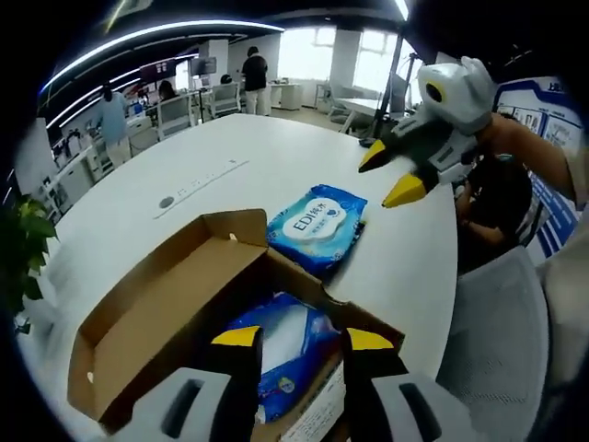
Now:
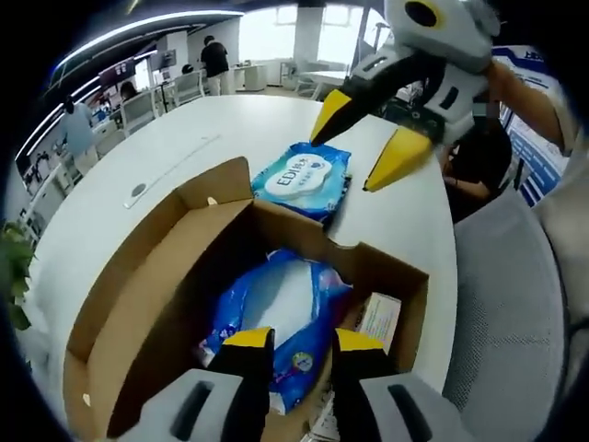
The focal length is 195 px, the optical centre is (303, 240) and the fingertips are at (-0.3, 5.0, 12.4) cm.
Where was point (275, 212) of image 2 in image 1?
[284, 264]
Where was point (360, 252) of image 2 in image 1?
[348, 310]
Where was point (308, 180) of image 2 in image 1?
[322, 228]
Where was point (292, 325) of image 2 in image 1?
[283, 355]
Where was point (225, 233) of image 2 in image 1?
[239, 276]
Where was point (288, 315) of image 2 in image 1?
[281, 347]
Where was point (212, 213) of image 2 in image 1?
[230, 252]
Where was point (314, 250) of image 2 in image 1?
[312, 299]
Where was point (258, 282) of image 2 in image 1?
[261, 317]
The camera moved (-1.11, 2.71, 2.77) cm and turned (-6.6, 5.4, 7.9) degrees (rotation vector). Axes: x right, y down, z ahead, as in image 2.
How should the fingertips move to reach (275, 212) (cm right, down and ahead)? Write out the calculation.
Match in image 1: (284, 264)
Lens distortion: small
Without the rotation = (284, 264) rotated by (6.6, -5.4, -7.9) degrees = (267, 245)
Shift in y = 245 - 212 = 33 px
Pixels from centre = 245 - 240 = 5 px
Depth = (focal length * move down - pixels from centre * move ahead) / shift = (195 * 2.71 - 5 * 2.77) / 33 = (528.45 - 13.85) / 33 = 514.6 / 33 = 15.6 cm
Right of the camera = (x - centre x) * depth / focal length = (275 - 303) * 15.6 / 195 = -2.2 cm
Down from the camera = (y - centre y) * depth / focal length = (212 - 240) * 15.6 / 195 = -2.2 cm
From the fingertips = (right, down, depth) - fingertips = (-2.2, -2.2, 15.6) - (-0.3, 5.0, 12.4) = (-1.9, -7.2, 3.2) cm
Between the fingers? no
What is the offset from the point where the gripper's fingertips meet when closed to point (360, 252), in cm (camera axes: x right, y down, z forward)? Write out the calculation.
Match in image 1: (348, 310)
Lens distortion: too large to triangulate
Depth ≈ 13.8 cm
Right of the camera ≈ 4.2 cm
Down from the camera ≈ 0.9 cm
From the fingertips = (right, down, depth) - fingertips = (4.2, 0.9, 13.8) - (-0.3, 5.0, 12.4) = (4.5, -4.1, 1.4) cm
Between the fingers? no
